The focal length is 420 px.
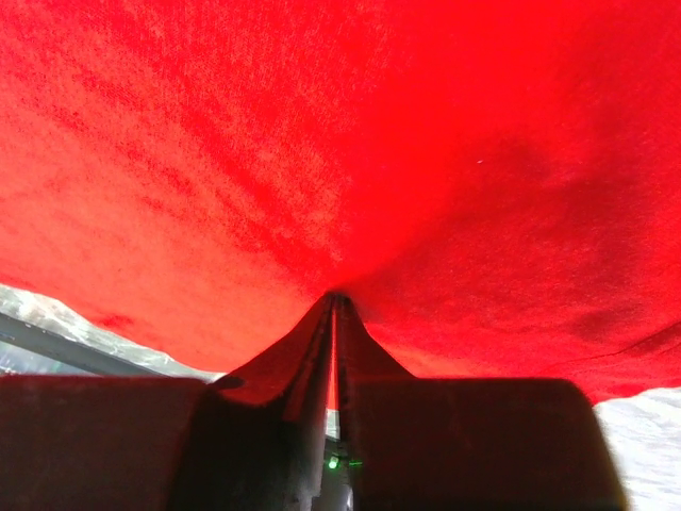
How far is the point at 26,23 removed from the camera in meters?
0.085

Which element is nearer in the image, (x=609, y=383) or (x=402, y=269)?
(x=402, y=269)

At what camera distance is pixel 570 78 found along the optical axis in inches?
2.49

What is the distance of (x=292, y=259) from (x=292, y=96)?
61 millimetres

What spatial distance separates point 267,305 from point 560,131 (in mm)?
124

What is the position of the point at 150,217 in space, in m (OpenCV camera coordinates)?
(-0.064, -0.012, 0.135)

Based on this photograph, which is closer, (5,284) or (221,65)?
(221,65)

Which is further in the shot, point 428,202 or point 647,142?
point 428,202

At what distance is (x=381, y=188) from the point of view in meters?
0.095

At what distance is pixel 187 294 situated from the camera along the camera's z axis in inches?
7.11

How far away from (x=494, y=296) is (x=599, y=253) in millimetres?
32

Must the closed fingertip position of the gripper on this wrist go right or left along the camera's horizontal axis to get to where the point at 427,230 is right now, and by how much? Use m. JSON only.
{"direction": "right", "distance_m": 0.024}

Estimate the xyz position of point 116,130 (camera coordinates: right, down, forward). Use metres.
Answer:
(-0.058, -0.031, 0.104)

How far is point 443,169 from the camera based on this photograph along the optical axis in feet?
0.279

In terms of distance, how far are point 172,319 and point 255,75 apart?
168 mm

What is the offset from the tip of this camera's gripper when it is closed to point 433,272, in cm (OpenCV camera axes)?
(2.9, -1.3, -3.4)

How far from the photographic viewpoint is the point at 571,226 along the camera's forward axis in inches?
3.45

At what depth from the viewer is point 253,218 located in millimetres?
119

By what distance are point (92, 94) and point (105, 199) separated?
0.149 feet

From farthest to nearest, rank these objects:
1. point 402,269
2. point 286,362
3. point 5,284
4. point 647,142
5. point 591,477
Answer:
point 5,284
point 402,269
point 286,362
point 647,142
point 591,477

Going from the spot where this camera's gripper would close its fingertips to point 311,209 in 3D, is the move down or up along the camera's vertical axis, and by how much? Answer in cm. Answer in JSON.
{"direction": "up", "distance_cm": 3.0}

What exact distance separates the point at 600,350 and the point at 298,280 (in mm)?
97

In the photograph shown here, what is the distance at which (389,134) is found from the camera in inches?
3.21

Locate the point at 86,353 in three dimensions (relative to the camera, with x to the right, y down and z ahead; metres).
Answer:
(-0.236, 0.090, 0.372)

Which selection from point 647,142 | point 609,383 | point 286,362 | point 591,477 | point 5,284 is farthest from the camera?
point 5,284

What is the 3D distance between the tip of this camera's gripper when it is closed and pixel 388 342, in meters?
0.030

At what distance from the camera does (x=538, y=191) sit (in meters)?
0.083
